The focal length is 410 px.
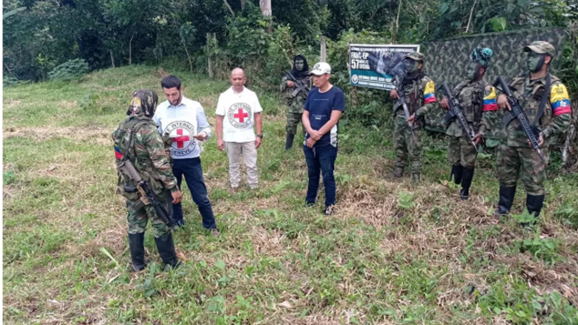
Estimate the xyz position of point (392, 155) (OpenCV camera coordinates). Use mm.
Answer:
(1647, -104, 6520)

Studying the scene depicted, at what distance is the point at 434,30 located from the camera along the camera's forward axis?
7012mm

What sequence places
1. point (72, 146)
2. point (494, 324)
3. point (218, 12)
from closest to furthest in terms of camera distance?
point (494, 324), point (72, 146), point (218, 12)

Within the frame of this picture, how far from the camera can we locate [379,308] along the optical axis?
125 inches

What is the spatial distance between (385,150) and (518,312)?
13.3 feet

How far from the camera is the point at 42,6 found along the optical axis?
1928 centimetres

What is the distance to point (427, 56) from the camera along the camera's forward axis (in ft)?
22.2

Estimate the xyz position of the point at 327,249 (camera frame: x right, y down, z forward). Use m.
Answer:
(0.38, 0.84, 4.00)

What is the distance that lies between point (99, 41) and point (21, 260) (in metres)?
17.0

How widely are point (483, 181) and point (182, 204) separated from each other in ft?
12.8

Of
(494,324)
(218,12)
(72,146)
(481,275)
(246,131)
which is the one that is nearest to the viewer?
(494,324)

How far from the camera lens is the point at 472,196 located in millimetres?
4887

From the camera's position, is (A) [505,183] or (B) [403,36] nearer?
(A) [505,183]

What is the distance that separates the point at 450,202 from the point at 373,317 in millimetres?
2006

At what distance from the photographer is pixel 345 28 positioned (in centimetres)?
1673

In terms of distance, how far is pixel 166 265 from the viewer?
12.2 feet

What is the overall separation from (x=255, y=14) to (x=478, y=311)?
464 inches

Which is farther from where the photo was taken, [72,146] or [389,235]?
[72,146]

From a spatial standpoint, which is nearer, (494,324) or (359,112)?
(494,324)

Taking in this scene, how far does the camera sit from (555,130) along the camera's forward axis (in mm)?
3781

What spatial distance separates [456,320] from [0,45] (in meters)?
4.05

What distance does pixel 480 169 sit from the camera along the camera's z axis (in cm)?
586

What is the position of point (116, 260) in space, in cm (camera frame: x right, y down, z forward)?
(-166, 95, 396)
